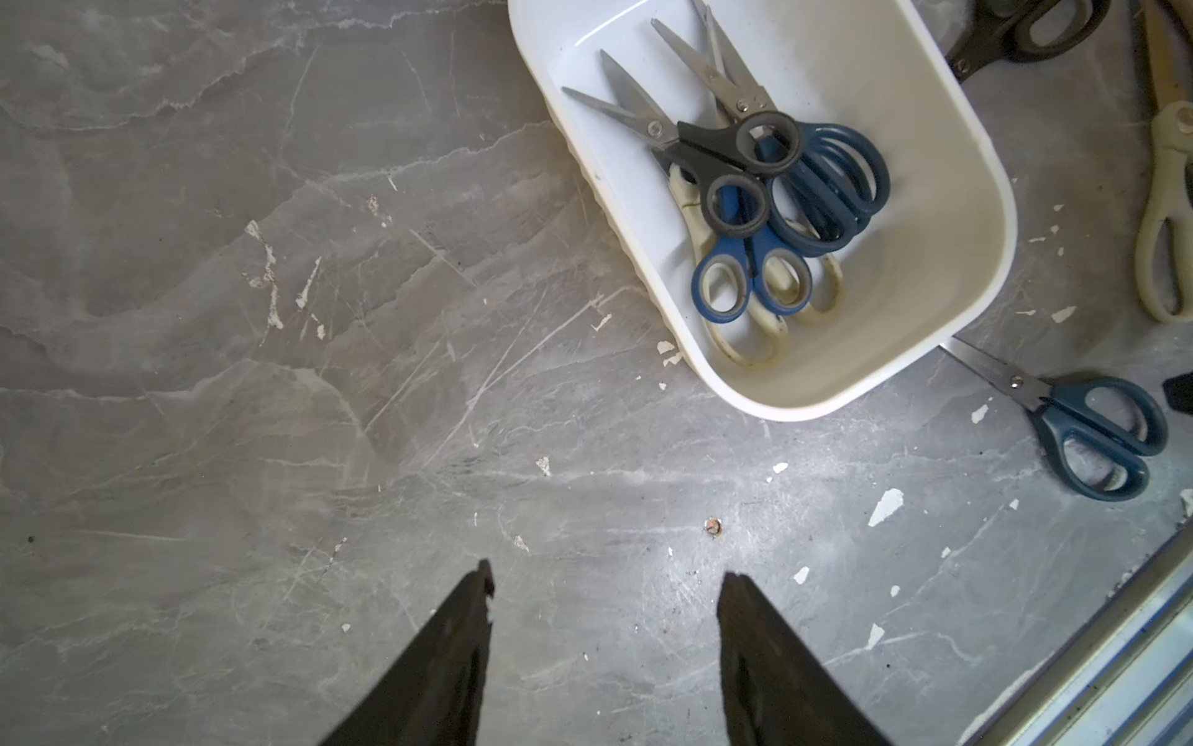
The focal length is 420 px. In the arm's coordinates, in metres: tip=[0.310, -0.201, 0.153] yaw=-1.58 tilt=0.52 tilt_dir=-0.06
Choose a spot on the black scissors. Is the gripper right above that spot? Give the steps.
Black scissors: pixel (1013, 27)
Going straight down, the gripper lands at: (592, 470)
Offset right in the picture: about 0.252 m
Offset up in the picture: about 0.245 m
Picture right, in the arm's axes = (cos(yaw), sin(yaw)) = (cos(-1.58), sin(-1.58)) = (-0.009, -1.000)
Picture up, in the arm's axes = (-sin(yaw), cos(yaw)) = (1.000, -0.009)
Move = offset right * picture right + offset up * picture up = 0.252 * (-0.009, -1.000) + 0.245 * (1.000, -0.009) = (0.243, -0.254) m
Goal = tip + move = (0.310, -0.201) + (0.243, -0.254) = (0.553, -0.455) m
Distance to move = sqrt(0.243^2 + (-0.254)^2) = 0.352 m
Lined up (within 0.02 m)? 0.352 >= 0.02, so no
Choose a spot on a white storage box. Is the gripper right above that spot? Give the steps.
White storage box: pixel (847, 63)
Going straight down, the gripper lands at: (592, 470)
Offset right in the picture: about 0.136 m
Offset up in the picture: about 0.206 m
Picture right, in the arm's axes = (cos(yaw), sin(yaw)) = (cos(-1.58), sin(-1.58)) = (-0.009, -1.000)
Picture up, in the arm's axes = (-sin(yaw), cos(yaw)) = (1.000, -0.009)
Move = offset right * picture right + offset up * picture up = 0.136 * (-0.009, -1.000) + 0.206 * (1.000, -0.009) = (0.205, -0.138) m
Goal = tip + move = (0.310, -0.201) + (0.205, -0.138) = (0.515, -0.339) m
Distance to move = sqrt(0.205^2 + (-0.138)^2) = 0.247 m
Lined up (within 0.02 m)? 0.247 >= 0.02, so no
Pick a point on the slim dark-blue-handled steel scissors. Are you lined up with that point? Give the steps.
Slim dark-blue-handled steel scissors: pixel (1062, 415)
Going straight down, the gripper lands at: (592, 470)
Offset right in the picture: about 0.275 m
Offset up in the picture: about 0.029 m
Picture right, in the arm's axes = (cos(yaw), sin(yaw)) = (cos(-1.58), sin(-1.58)) = (-0.009, -1.000)
Picture up, in the arm's axes = (-sin(yaw), cos(yaw)) = (1.000, -0.009)
Move = offset right * picture right + offset up * picture up = 0.275 * (-0.009, -1.000) + 0.029 * (1.000, -0.009) = (0.027, -0.275) m
Goal = tip + move = (0.310, -0.201) + (0.027, -0.275) = (0.337, -0.476) m
Distance to move = sqrt(0.027^2 + (-0.275)^2) = 0.276 m
Lined up (within 0.02 m)? 0.276 >= 0.02, so no
